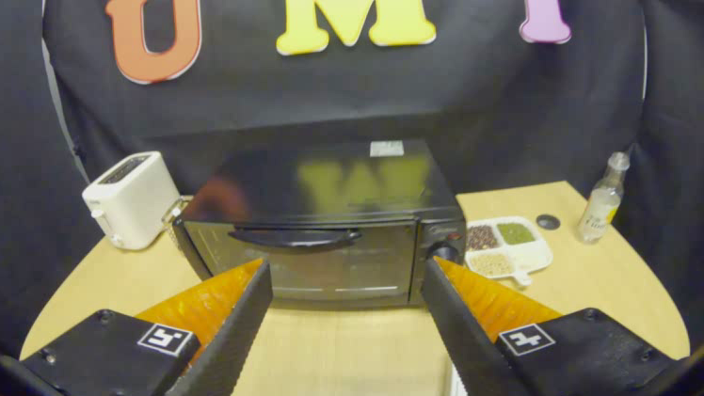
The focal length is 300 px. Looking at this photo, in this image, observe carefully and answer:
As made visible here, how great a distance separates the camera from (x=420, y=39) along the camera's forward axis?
22.15 inches

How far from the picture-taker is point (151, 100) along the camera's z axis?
605 mm

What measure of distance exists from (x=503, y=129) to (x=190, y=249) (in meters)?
0.718

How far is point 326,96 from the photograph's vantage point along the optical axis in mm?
632

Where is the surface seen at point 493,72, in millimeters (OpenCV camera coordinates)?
(335, -320, 592)

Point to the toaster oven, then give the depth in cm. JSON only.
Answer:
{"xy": [319, 228], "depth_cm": 31.1}

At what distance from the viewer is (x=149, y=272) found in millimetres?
483

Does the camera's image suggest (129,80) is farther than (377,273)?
Yes

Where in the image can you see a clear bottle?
(603, 199)

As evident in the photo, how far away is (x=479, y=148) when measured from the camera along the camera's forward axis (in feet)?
2.294

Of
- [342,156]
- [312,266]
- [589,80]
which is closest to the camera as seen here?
[312,266]

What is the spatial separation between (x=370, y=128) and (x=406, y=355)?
0.534 m

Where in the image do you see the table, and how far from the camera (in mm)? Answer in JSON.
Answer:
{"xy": [343, 369], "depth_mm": 331}

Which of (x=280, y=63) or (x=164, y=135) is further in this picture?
(x=164, y=135)

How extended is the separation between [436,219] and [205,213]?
0.863 ft

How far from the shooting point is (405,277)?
1.181 ft

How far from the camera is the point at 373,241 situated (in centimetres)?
32.1

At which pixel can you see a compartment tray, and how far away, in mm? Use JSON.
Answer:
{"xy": [507, 246], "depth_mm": 478}

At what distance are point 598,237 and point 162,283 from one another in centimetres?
81.0

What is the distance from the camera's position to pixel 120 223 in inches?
19.07

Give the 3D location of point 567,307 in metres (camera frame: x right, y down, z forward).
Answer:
(0.327, 0.217, 0.351)

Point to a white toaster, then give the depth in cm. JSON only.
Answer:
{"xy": [131, 199], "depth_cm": 49.5}
